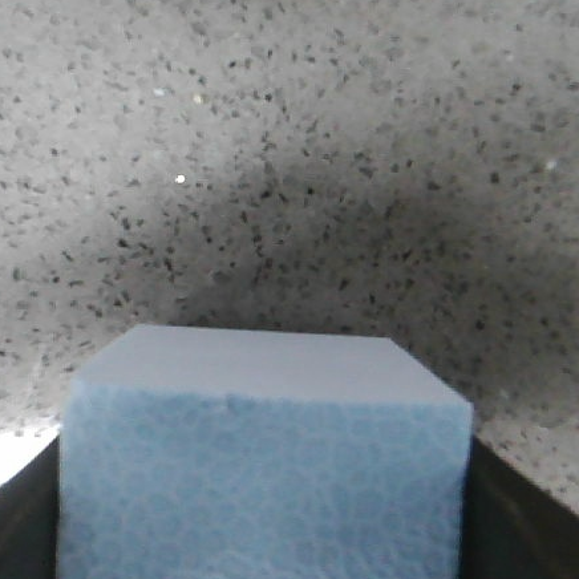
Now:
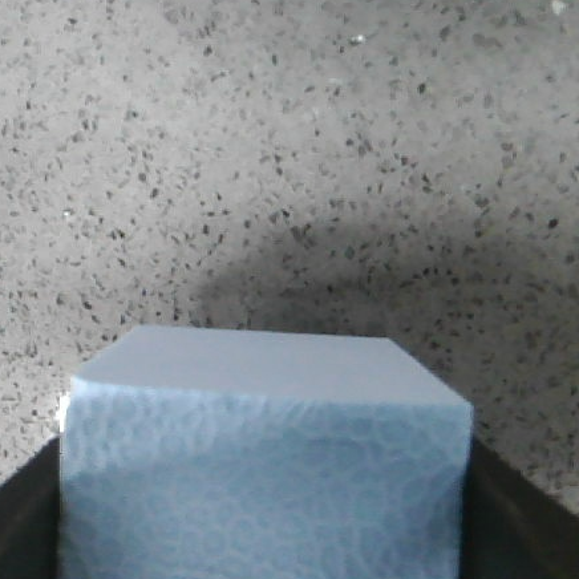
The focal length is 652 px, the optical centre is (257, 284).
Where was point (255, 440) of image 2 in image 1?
moved
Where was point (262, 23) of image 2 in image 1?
out of view
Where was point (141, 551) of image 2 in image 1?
moved
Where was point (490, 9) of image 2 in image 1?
out of view
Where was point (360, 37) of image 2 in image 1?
out of view
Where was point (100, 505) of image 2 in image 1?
moved
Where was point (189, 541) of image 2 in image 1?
moved
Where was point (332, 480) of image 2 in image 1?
moved
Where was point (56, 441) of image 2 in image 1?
on the gripper
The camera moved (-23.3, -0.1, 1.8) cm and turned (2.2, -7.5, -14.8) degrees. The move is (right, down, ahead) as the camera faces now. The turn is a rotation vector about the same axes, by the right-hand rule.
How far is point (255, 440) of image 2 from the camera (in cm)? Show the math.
Match in image 1: it moved, so can't triangulate
Estimated depth ≈ 9.2 cm
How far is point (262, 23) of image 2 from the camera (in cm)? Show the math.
Match in image 1: out of view, so can't triangulate
Estimated depth ≈ 16.8 cm
